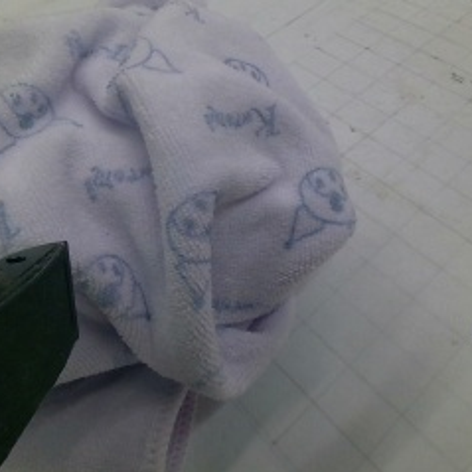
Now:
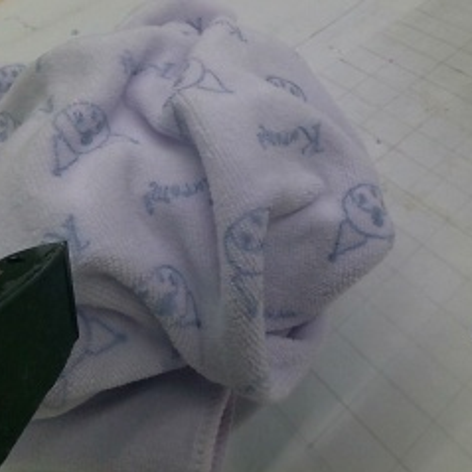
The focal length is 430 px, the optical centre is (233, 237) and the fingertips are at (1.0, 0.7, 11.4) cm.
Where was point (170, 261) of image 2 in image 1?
[115, 250]
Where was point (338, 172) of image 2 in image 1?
[295, 156]
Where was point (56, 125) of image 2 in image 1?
out of view
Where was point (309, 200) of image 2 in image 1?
[262, 185]
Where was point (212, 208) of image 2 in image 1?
[155, 193]
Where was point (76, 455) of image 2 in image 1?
[26, 456]
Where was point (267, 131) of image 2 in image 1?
[216, 112]
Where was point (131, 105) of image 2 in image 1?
[79, 89]
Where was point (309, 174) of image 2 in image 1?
[263, 158]
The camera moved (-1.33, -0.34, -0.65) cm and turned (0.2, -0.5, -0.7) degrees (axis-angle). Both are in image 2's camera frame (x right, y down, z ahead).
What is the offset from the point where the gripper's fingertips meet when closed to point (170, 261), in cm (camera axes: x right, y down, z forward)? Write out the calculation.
Match in image 1: (115, 250)
Lens distortion: small
Without the rotation = (115, 250) rotated by (-0.2, 0.5, 0.7) degrees = (119, 250)
Parallax in x = 119 - 170 = -51 px
Pixels from centre = 119 - 233 = -114 px
Depth = (focal length * move right - pixels from centre * move ahead) / parallax = (430 * (-1.33) - (-114) * (-0.65)) / (-51) = (-571.9 - 74.1) / (-51) = -646 / (-51) = 12.7 cm
Right of the camera = (x - centre x) * depth / focal length = (170 - 233) * 12.7 / 430 = -1.9 cm
Down from the camera = (y - centre y) * depth / focal length = (261 - 237) * 12.7 / 430 = 0.7 cm
Offset = (right, down, depth) - fingertips = (-1.9, 0.7, 12.7) - (1.0, 0.7, 11.4) = (-2.9, 0.0, 1.3) cm
Between the fingers? maybe
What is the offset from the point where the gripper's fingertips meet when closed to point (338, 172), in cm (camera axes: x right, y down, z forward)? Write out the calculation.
Match in image 1: (295, 156)
Lens distortion: small
Without the rotation = (295, 156) rotated by (-0.2, 0.5, 0.7) degrees = (300, 158)
Parallax in x = 300 - 338 = -38 px
Pixels from centre = 300 - 233 = 67 px
Depth = (focal length * move right - pixels from centre * move ahead) / parallax = (430 * (-1.33) - 67 * (-0.65)) / (-38) = (-571.9 - (-43.55)) / (-38) = -528.35 / (-38) = 13.9 cm
Right of the camera = (x - centre x) * depth / focal length = (338 - 233) * 13.9 / 430 = 3.4 cm
Down from the camera = (y - centre y) * depth / focal length = (172 - 237) * 13.9 / 430 = -2.1 cm
Offset = (right, down, depth) - fingertips = (3.4, -2.1, 13.9) - (1.0, 0.7, 11.4) = (2.4, -2.8, 2.5) cm
Between the fingers? no
